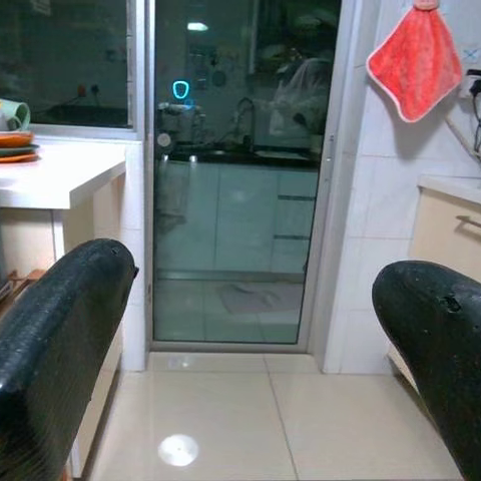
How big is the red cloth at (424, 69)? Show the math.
Real size ~ 20.4 cm
Endpoints: (392, 34), (447, 94)
Size in the image = sqrt((447 - 392)**2 + (94 - 34)**2) = 81 px
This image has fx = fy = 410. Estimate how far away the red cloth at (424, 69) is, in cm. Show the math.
Depth = focal length * real size / size in the image = 410 * 20.4 / 81 = 103.3 cm
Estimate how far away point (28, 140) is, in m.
0.98
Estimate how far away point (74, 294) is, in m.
0.07
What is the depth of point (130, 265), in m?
0.10
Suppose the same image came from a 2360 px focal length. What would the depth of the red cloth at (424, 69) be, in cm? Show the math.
Depth = focal length * real size / size in the image = 2360 * 20.4 / 81 = 594.4 cm
